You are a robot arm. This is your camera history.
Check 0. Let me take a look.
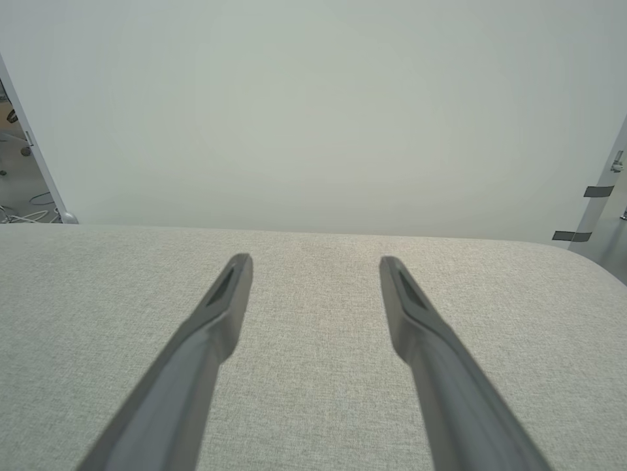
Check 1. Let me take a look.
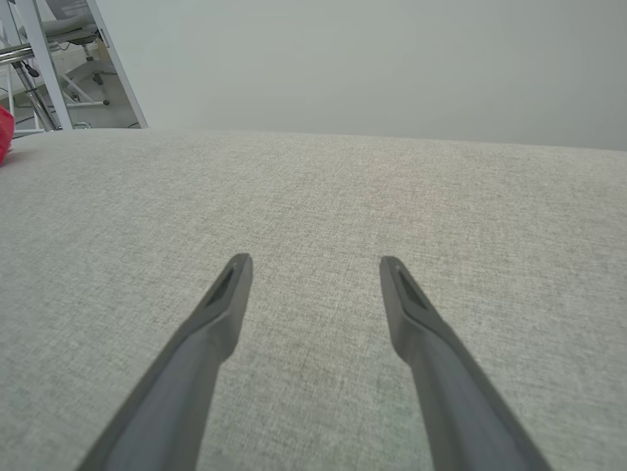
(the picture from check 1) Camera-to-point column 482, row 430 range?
The camera is 2.2 inches from point column 482, row 430.

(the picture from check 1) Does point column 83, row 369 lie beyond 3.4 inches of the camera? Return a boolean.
true

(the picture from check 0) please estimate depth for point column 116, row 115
The camera is 25.7 inches from point column 116, row 115.

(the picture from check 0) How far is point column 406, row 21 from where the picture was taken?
Maybe 19.3 inches.

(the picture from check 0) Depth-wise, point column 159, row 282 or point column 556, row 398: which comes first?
That's point column 556, row 398.

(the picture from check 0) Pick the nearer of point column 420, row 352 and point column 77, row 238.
Point column 420, row 352 is closer.

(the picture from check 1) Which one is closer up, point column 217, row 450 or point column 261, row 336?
Point column 217, row 450 sits closer.

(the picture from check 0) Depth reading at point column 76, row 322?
Depth: 12.0 inches.

